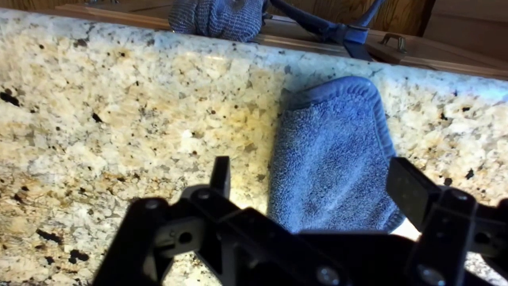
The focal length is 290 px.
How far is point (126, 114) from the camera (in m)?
0.272
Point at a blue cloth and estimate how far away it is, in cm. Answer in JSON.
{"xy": [334, 151], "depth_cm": 27.0}
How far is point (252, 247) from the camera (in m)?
0.083
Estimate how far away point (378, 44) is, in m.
0.558
